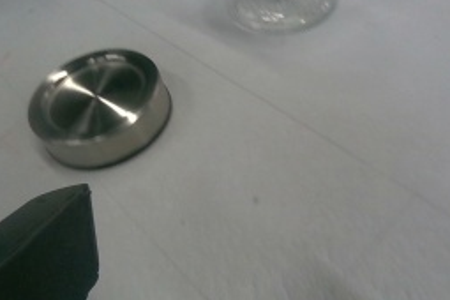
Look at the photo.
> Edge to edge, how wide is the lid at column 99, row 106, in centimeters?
6.6 cm
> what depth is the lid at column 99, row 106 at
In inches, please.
7.7 in
